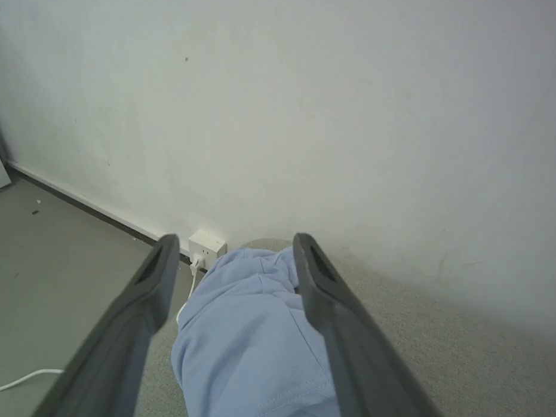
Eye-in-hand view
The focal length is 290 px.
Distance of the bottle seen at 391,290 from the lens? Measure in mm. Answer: I can't see the bottle here.
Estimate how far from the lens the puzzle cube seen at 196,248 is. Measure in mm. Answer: No puzzle cube in view, so I can't say.
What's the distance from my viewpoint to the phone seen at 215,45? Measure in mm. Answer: I don't see any phone in this image.
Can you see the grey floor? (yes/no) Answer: yes
